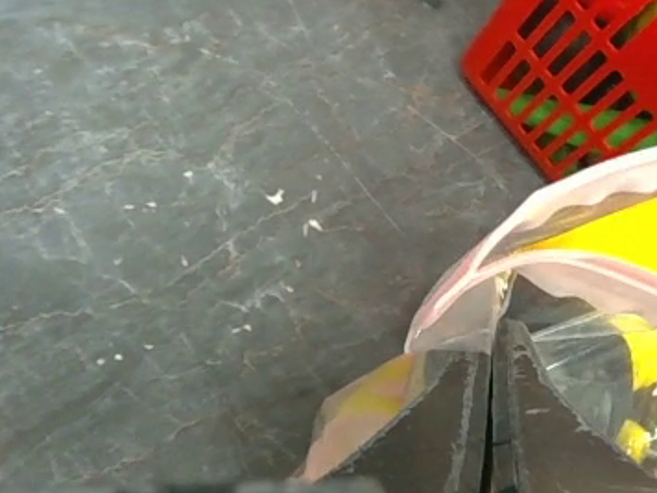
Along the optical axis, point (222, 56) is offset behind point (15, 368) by 10.7 centimetres.
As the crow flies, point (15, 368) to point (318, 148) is 19.3 centimetres.
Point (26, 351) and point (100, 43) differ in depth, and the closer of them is point (26, 351).
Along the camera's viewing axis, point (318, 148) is 46.6 centimetres out.
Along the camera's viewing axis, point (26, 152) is 39.6 centimetres out.
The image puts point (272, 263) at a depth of 42.5 centimetres.
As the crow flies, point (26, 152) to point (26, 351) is 9.3 centimetres.
